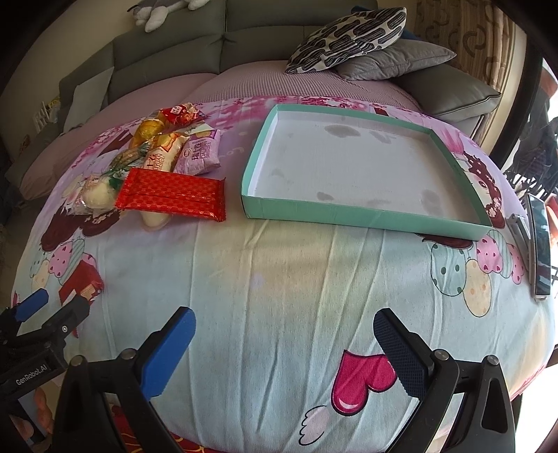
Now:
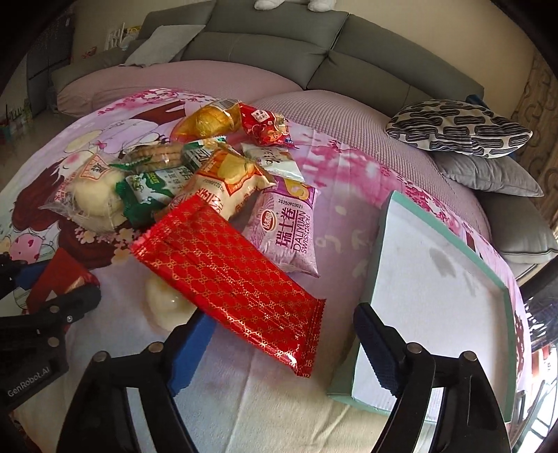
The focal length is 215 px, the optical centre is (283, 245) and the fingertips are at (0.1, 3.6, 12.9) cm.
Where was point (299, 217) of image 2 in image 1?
[203, 144]
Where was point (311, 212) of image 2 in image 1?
[212, 140]
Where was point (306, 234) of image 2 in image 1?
[207, 149]
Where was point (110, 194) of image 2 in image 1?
[107, 188]
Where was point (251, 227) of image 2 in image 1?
[179, 159]
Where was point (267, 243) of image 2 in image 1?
[187, 162]
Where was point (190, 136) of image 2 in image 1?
[140, 143]
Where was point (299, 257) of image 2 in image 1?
[206, 160]
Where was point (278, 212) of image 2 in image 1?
[192, 147]
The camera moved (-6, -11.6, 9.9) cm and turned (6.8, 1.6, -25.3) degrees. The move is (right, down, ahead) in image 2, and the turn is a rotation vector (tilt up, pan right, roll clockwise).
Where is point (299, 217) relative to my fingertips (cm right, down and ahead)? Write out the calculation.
Same point in image 1: (203, 144)
Lens distortion: too large to triangulate
Depth by eye ~ 16.3 cm
Right of the camera = (x - centre x) * depth / focal length = (299 - 283) * 16.3 / 215 = 1.2 cm
Down from the camera = (y - centre y) * depth / focal length = (217 - 245) * 16.3 / 215 = -2.1 cm
From the fingertips = (right, down, depth) - fingertips = (1.2, -2.1, 16.3) - (0.1, 3.6, 12.9) = (1.1, -5.7, 3.4) cm
Between the fingers? no
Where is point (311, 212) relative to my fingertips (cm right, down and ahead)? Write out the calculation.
Same point in image 1: (212, 140)
Lens distortion: too large to triangulate
Depth by eye ~ 17.3 cm
Right of the camera = (x - centre x) * depth / focal length = (311 - 283) * 17.3 / 215 = 2.3 cm
Down from the camera = (y - centre y) * depth / focal length = (212 - 245) * 17.3 / 215 = -2.7 cm
From the fingertips = (right, down, depth) - fingertips = (2.3, -2.7, 17.3) - (0.1, 3.6, 12.9) = (2.2, -6.3, 4.4) cm
Between the fingers? no
